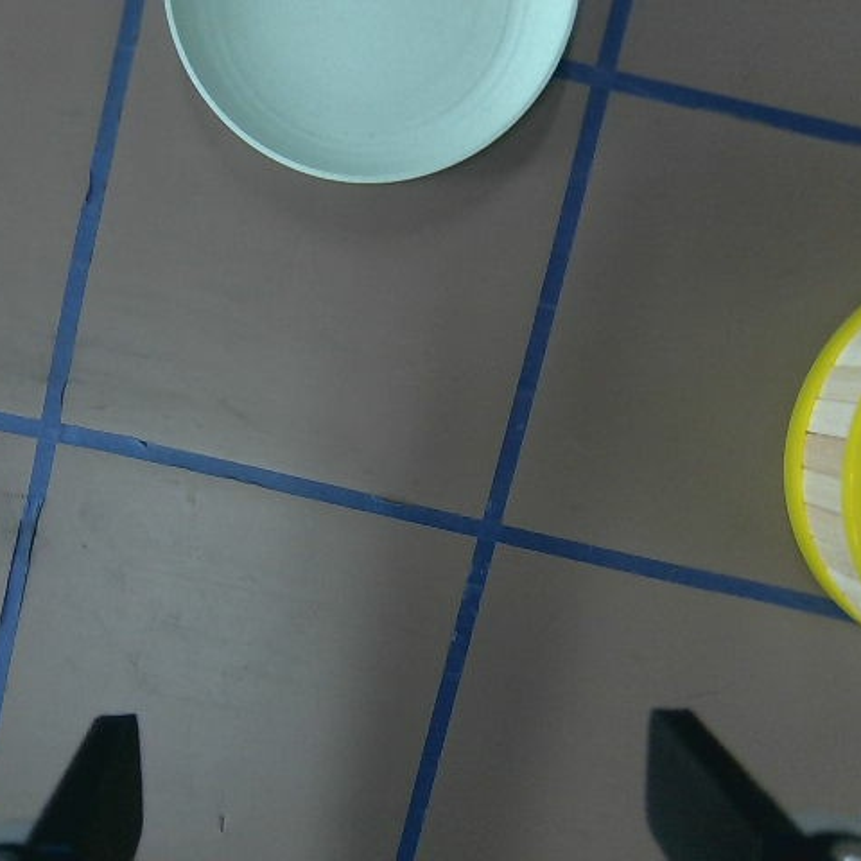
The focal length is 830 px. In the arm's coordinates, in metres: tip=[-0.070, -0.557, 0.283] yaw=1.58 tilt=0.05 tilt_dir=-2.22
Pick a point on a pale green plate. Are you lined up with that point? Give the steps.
Pale green plate: pixel (352, 90)
Going straight down, the gripper lands at: (367, 499)
Offset right in the image: about -0.006 m
Offset up in the image: about 0.210 m
Image right, in the arm's axes = (cos(yaw), sin(yaw)) = (cos(1.58), sin(1.58)) = (-0.009, 1.000)
Image up, in the arm's axes = (-sin(yaw), cos(yaw)) = (-1.000, -0.009)
Move = offset right * image right + offset up * image up = -0.006 * (-0.009, 1.000) + 0.210 * (-1.000, -0.009) = (-0.210, -0.008) m
Goal = tip + move = (-0.070, -0.557) + (-0.210, -0.008) = (-0.280, -0.565) m
Length of the move = sqrt((-0.210)^2 + (-0.008)^2) = 0.210 m
Lined up (within 0.02 m)? 0.210 >= 0.02, so no
